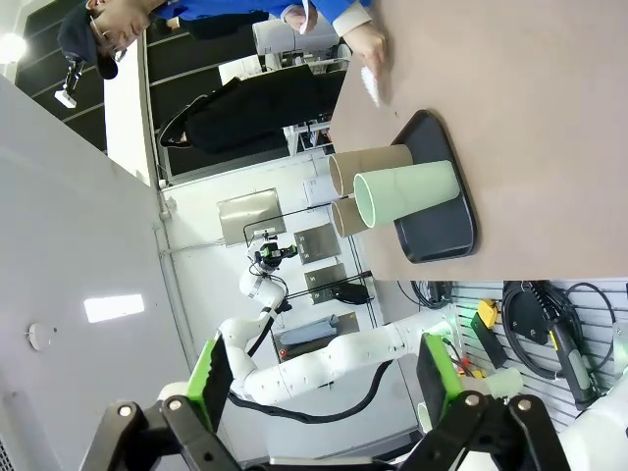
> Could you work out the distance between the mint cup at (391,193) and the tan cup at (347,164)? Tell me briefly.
Just about 16.9 cm.
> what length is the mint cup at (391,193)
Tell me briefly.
Estimated 17.0 cm.
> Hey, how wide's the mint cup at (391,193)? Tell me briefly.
About 7.1 cm.
